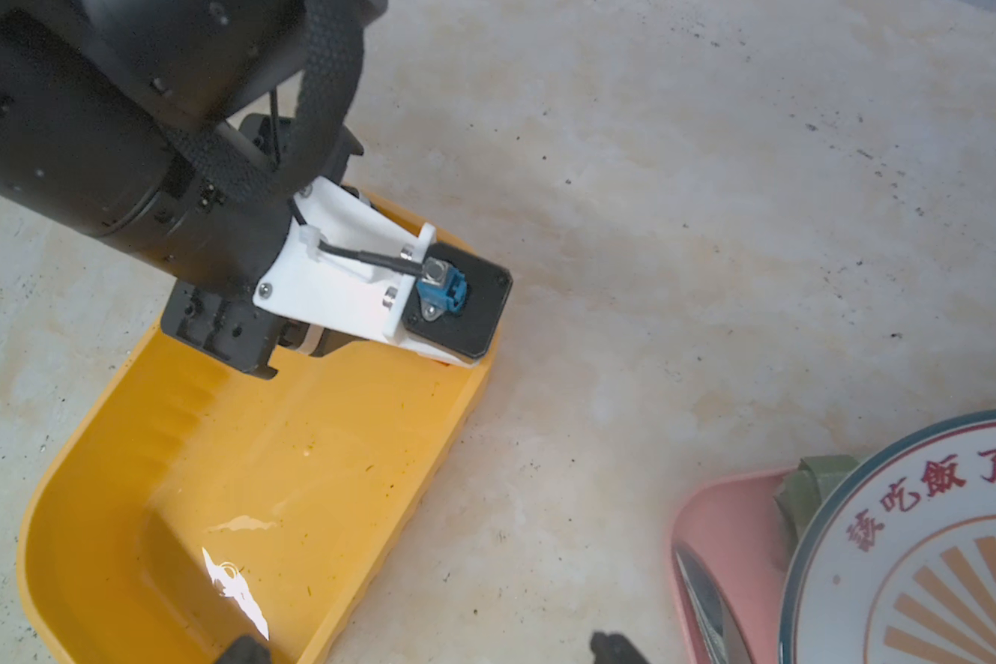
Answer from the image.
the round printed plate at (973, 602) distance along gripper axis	7.6 centimetres
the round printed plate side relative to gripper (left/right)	right
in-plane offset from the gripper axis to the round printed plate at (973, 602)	right: 21.3 centimetres; down: 8.1 centimetres
